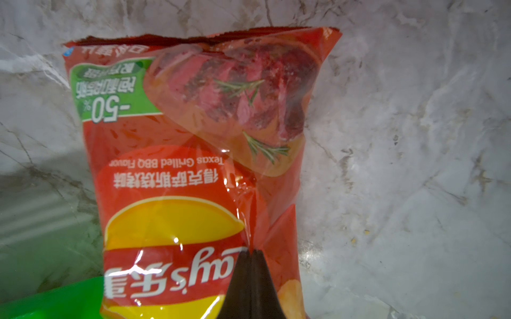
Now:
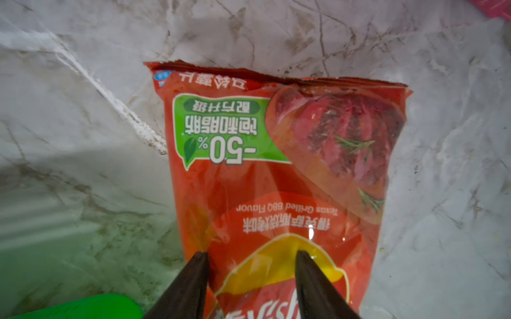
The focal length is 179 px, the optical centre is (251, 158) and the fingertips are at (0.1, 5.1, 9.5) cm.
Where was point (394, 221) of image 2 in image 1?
[376, 200]
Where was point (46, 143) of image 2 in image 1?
[45, 148]
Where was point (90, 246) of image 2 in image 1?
[87, 234]
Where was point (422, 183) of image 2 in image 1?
[406, 154]
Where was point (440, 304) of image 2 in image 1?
[448, 294]
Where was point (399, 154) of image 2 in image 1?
[372, 124]
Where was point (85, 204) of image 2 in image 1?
[79, 198]
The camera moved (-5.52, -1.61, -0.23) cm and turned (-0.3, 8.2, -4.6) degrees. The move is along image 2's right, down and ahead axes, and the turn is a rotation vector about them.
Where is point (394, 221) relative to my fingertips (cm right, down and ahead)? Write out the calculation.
In image 1: (376, 200)
Lens distortion: small
Without the rotation = (376, 200) rotated by (0.3, -8.2, 4.6) degrees = (338, 204)
Disparity in x = 338 − 394 = -56 px
Pixels from centre = 338 − 251 = 87 px
Depth = (focal length × move right − pixels from centre × move ahead) / disparity = (179 × (-5.52) − 87 × (-0.23)) / (-56) = (-988.08 − (-20.01)) / (-56) = -968.07 / (-56) = 17.3 cm
Right of the camera ≈ 13.8 cm
Down from the camera ≈ 5.7 cm
From the fingertips = (right, down, depth) − fingertips = (13.8, 5.7, 17.3) − (0.1, 5.1, 9.5) = (13.7, 0.6, 7.8) cm
Between the fingers? no
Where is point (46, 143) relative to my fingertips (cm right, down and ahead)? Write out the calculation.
In image 1: (45, 148)
Lens distortion: small
Without the rotation = (45, 148) rotated by (0.3, -8.2, 4.6) degrees = (-25, 124)
Disparity in x = -25 − 46 = -71 px
Pixels from centre = -25 − 251 = -276 px
Depth = (focal length × move right − pixels from centre × move ahead) / disparity = (179 × (-5.52) − (-276) × (-0.23)) / (-71) = (-988.08 − 63.48) / (-71) = -1051.56 / (-71) = 14.8 cm
Right of the camera = (x − centre x) × depth / focal length = (46 − 251) × 14.8 / 179 = -16.9 cm
Down from the camera = (y − centre y) × depth / focal length = (143 − 158) × 14.8 / 179 = -1.2 cm
From the fingertips = (right, down, depth) − fingertips = (-16.9, -1.2, 14.8) − (0.1, 5.1, 9.5) = (-17.0, -6.3, 5.3) cm
Between the fingers? no
